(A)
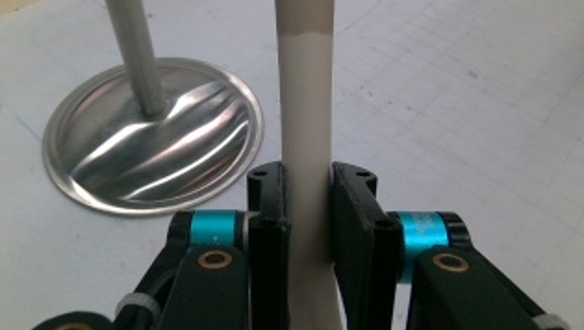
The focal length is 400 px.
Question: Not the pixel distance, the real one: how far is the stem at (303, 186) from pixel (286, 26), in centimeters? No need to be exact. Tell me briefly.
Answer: 4 centimeters

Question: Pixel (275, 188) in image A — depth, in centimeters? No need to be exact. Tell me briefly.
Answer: 9 centimeters from the camera.

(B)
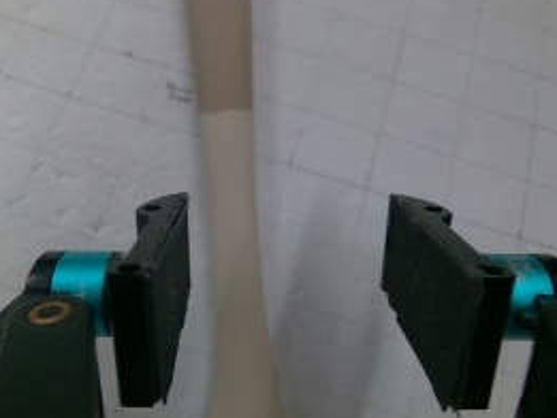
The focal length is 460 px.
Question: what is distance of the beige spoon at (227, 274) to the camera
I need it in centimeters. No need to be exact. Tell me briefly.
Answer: Estimated at 13 centimeters.

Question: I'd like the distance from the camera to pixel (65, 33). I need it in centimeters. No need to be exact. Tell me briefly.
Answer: Estimated at 14 centimeters.

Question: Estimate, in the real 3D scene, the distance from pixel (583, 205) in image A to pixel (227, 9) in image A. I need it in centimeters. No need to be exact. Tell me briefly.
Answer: About 32 centimeters, straight-line.

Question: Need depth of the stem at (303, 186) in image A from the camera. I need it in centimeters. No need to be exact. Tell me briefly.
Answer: 10 centimeters or so.

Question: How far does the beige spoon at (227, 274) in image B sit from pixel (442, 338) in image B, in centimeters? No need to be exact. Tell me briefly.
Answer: About 6 centimeters.

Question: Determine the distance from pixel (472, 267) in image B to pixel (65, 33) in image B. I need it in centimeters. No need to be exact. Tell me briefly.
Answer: About 14 centimeters apart.

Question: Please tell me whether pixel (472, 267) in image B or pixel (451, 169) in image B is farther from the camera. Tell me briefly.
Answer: Pixel (451, 169) in image B.

